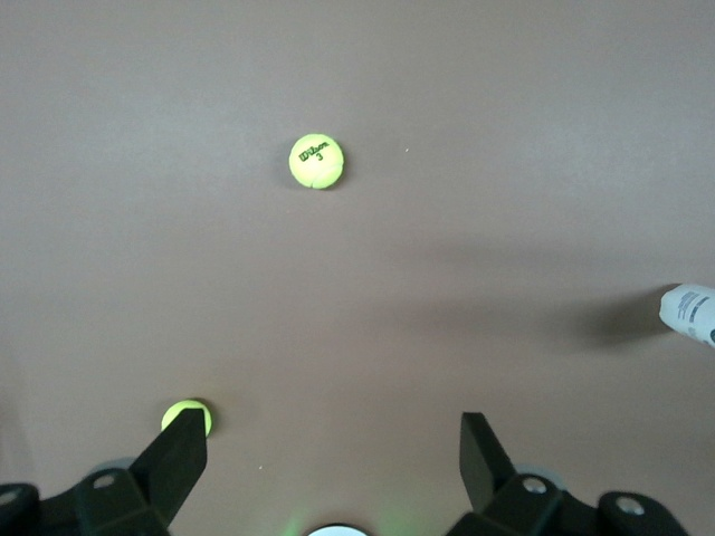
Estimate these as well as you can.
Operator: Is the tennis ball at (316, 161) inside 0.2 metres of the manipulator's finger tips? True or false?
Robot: False
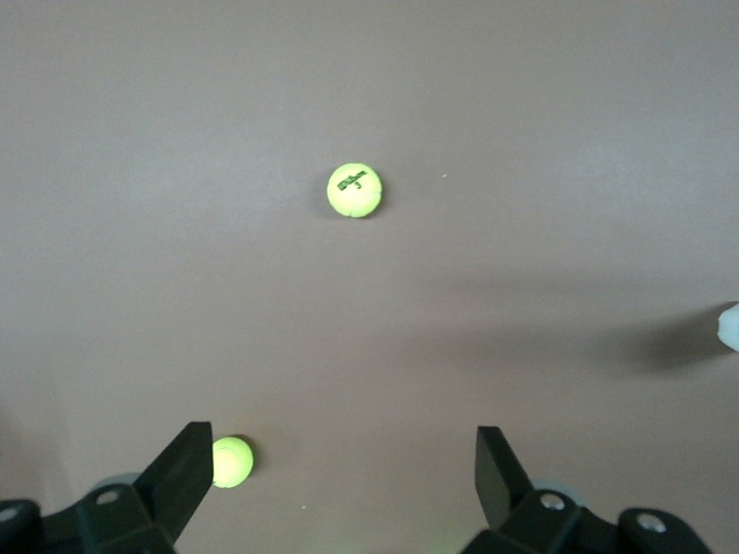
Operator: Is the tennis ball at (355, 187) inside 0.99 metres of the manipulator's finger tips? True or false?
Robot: True
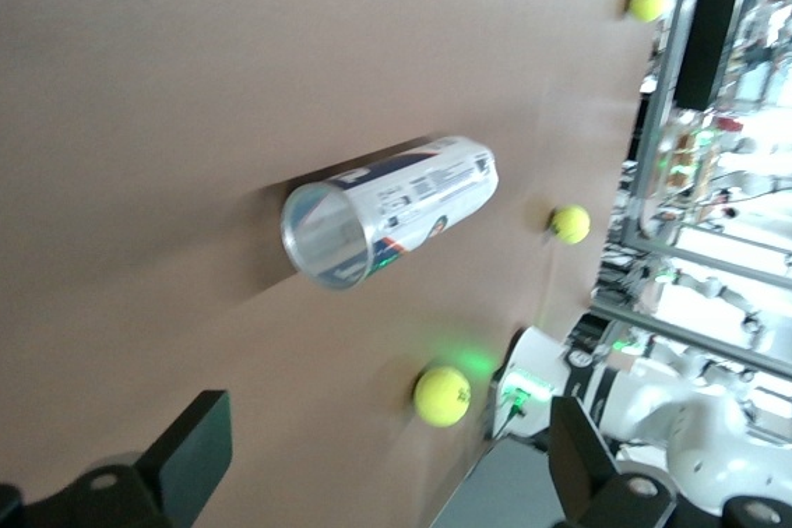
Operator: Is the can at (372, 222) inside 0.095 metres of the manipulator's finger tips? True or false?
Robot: False
